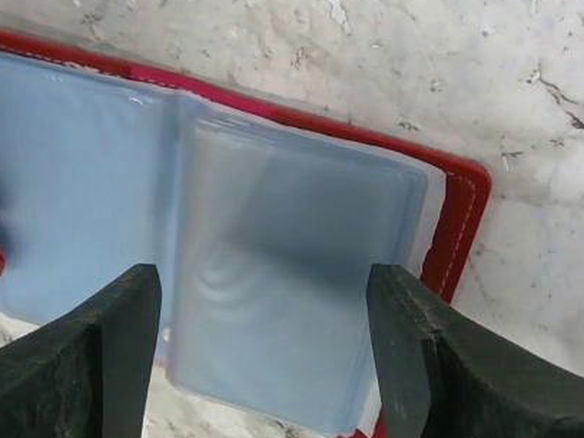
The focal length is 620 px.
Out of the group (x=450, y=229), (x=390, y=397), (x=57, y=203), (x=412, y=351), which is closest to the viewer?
(x=412, y=351)

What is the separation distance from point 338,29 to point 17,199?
0.113 m

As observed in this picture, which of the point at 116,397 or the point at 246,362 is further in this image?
the point at 246,362

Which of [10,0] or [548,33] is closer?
[548,33]

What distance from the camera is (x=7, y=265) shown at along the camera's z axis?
0.206 metres

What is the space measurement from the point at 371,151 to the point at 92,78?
0.263 ft

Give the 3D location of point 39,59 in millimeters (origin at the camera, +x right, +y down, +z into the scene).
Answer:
(-73, -46, 179)

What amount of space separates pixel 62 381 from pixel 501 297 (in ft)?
0.389

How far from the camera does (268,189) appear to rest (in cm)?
16.4

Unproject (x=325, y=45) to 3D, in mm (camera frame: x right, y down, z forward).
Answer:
(8, -43, 152)

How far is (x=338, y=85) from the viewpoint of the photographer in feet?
0.510

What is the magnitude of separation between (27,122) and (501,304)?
0.143m

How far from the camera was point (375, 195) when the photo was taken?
0.156m

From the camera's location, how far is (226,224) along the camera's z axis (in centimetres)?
17.2

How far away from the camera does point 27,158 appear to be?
0.605 ft

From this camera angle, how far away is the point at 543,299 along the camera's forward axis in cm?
16.2

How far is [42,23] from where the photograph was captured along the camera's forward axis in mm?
177

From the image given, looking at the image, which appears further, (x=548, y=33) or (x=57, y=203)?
(x=57, y=203)

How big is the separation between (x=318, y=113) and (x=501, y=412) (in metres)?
0.108

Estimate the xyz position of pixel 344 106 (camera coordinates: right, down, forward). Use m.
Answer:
(0.013, -0.029, 0.158)

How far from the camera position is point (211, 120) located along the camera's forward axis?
16.4 cm

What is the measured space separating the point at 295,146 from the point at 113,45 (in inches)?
2.40

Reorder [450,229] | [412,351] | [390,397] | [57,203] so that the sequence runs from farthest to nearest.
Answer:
[57,203]
[450,229]
[390,397]
[412,351]
